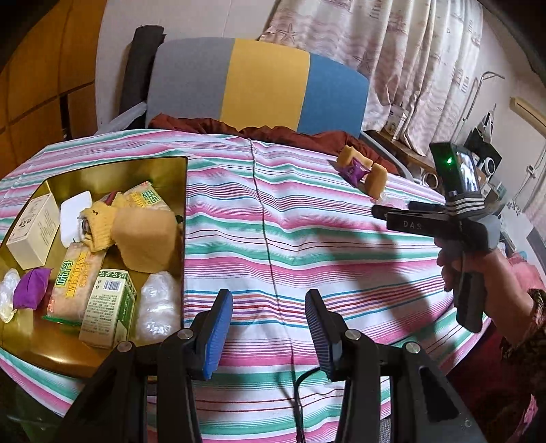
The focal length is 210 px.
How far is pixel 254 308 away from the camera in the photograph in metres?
0.180

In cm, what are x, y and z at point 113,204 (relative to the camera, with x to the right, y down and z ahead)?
(-16.6, -3.6, 17.9)

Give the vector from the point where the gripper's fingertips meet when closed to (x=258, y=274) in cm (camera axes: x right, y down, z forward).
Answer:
(-1.0, 0.1, 7.7)

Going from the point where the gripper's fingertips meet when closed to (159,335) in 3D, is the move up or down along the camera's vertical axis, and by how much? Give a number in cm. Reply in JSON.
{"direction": "down", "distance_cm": 2.6}

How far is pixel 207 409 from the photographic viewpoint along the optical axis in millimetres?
114

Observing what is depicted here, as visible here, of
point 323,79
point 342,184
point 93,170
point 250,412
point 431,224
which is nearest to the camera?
point 250,412

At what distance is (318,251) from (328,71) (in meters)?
1.019

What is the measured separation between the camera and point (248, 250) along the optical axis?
0.231m

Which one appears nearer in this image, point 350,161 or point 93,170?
point 93,170

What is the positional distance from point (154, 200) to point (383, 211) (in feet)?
0.884

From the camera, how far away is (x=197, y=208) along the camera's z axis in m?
0.256

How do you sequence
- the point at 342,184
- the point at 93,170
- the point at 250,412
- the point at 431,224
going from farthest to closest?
1. the point at 342,184
2. the point at 93,170
3. the point at 431,224
4. the point at 250,412

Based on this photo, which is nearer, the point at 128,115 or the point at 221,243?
the point at 221,243

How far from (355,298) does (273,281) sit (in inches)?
3.75

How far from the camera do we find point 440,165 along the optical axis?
132 mm

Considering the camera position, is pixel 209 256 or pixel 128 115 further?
pixel 128 115

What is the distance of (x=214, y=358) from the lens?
7.6 cm

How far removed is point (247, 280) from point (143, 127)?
998 mm

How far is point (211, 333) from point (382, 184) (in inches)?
16.98

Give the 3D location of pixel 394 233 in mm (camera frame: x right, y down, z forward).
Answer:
(231, -9, 334)

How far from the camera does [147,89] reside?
0.714 meters

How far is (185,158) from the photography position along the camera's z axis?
0.837 ft

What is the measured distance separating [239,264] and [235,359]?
0.091m

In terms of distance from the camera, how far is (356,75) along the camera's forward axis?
2.633 feet

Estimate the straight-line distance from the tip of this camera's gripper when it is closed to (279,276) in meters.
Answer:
0.087

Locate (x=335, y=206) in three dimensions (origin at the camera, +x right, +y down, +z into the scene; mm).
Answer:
(112, -54, 337)

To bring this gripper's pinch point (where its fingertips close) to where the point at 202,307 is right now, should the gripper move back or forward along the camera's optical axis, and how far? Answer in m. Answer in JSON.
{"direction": "forward", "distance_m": 0.043}
